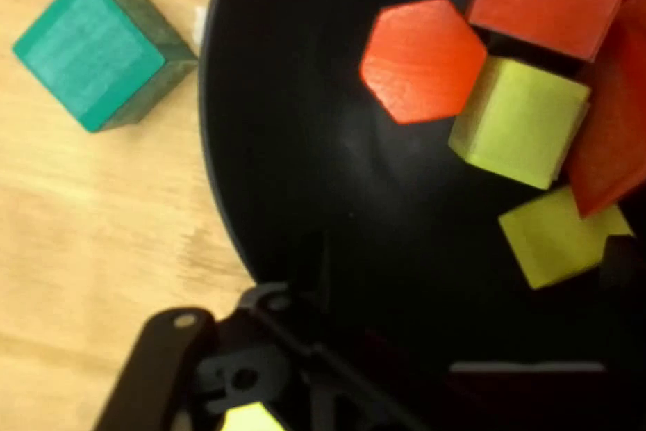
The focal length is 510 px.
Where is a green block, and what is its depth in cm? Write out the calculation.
Pixel: (94, 55)
Opposite edges: (55, 99), (153, 5)
Size in pixels = √((153 − 55)² + (99 − 5)²) = 136 px
True size ≈ 4.7 cm
Distance = focal length × true size ÷ size in pixels = 510 × 4.7 ÷ 136 = 17.6 cm
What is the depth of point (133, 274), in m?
0.223
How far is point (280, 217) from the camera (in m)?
0.151
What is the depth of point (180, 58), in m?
0.178
